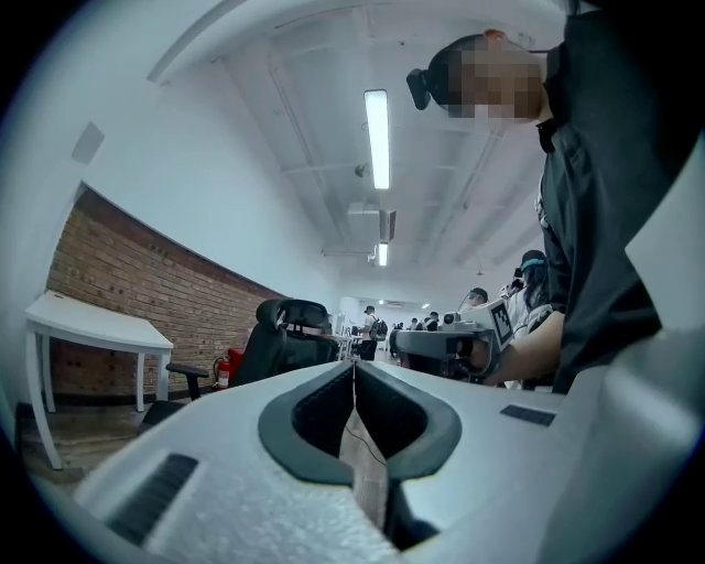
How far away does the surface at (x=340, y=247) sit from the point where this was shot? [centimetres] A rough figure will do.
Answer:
444
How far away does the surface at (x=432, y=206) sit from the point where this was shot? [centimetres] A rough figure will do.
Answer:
299
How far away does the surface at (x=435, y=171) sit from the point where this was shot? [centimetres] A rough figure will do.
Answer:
221
